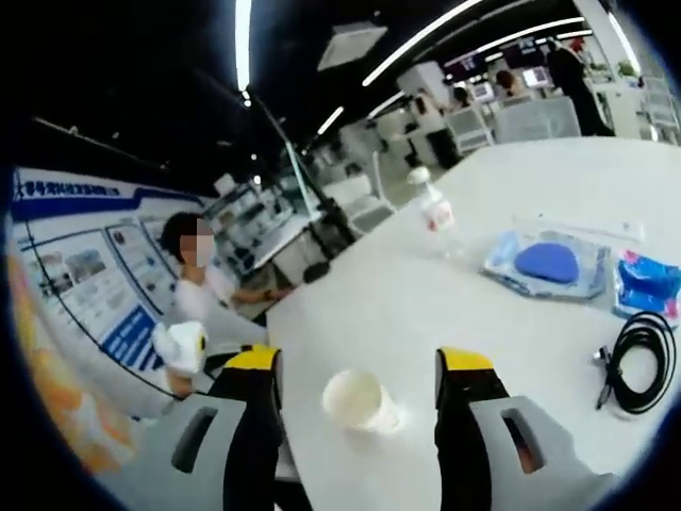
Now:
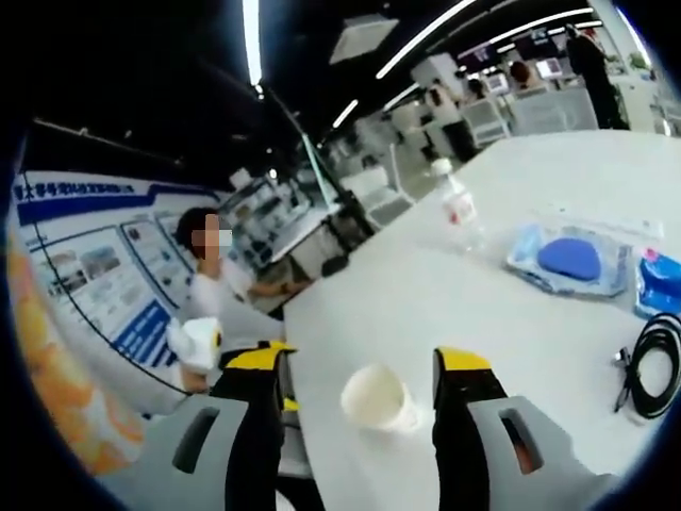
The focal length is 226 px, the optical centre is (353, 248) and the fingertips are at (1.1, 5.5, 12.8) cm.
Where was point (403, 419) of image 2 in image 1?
[384, 420]
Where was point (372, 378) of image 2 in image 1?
[352, 381]
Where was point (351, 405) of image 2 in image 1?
[333, 406]
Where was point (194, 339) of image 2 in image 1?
[179, 343]
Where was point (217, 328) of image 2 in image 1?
[202, 333]
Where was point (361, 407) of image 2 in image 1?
[343, 409]
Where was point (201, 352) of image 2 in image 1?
[186, 357]
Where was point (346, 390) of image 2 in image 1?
[327, 392]
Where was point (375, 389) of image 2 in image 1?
[354, 391]
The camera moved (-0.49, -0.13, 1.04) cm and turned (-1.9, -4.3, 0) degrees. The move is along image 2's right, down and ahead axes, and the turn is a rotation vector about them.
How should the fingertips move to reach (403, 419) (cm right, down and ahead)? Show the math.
Match in image 1: (384, 420)
Lens distortion: too large to triangulate
Depth by eye ≈ 16.4 cm
Right of the camera ≈ 4.7 cm
Down from the camera ≈ 16.3 cm
From the fingertips = (right, down, depth) - fingertips = (4.7, 16.3, 16.4) - (1.1, 5.5, 12.8) = (3.6, 10.8, 3.6) cm
Between the fingers? no
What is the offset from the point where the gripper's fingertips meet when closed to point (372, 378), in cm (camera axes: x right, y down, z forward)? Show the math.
Match in image 1: (352, 381)
Lens distortion: too large to triangulate
Depth by eye ≈ 20.8 cm
Right of the camera ≈ 2.0 cm
Down from the camera ≈ 13.7 cm
From the fingertips = (right, down, depth) - fingertips = (2.0, 13.7, 20.8) - (1.1, 5.5, 12.8) = (0.9, 8.2, 8.0) cm
Between the fingers? no
